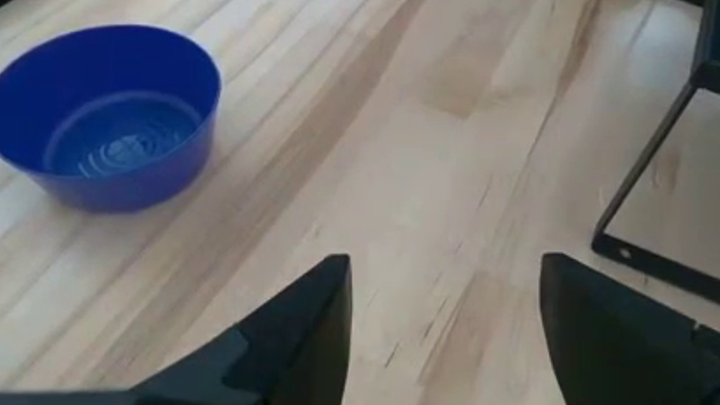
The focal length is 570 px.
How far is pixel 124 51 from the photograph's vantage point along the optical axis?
0.353 m

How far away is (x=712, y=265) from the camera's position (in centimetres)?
31.7

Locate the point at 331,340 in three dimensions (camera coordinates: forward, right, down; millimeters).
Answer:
(88, -4, 21)

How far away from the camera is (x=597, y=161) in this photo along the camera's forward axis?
0.361m

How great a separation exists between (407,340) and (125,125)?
0.713 feet

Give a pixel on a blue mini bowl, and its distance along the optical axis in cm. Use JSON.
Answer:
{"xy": [104, 115], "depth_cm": 36.2}

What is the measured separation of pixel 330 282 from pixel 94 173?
0.289m

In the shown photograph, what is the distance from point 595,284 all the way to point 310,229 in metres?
0.242

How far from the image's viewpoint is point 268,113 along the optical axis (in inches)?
14.67

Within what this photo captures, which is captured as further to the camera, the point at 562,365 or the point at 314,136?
the point at 314,136

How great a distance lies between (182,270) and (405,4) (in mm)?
278

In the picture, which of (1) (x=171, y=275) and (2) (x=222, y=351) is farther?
(1) (x=171, y=275)

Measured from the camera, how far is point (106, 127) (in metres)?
0.357

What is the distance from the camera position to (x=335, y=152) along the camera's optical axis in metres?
0.355

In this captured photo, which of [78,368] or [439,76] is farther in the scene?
[439,76]

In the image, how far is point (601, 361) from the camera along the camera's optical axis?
0.261 ft

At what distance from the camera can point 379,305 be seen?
29.4cm

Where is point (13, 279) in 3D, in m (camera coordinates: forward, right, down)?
(0.296, -0.172, 0.038)
